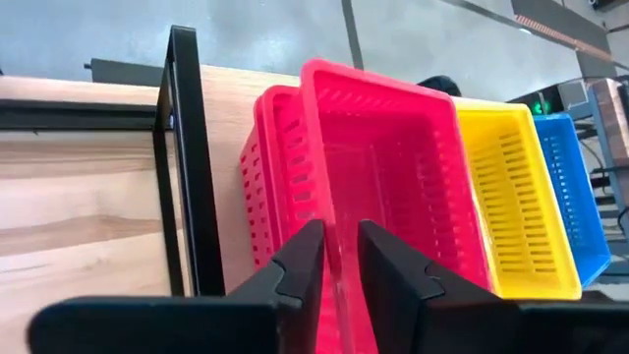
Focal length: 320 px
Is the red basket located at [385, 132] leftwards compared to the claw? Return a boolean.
False

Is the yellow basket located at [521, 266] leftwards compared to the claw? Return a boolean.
False

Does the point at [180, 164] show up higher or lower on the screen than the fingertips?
Higher

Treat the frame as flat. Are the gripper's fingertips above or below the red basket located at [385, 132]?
Below

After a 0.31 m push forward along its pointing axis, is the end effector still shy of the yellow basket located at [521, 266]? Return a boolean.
False

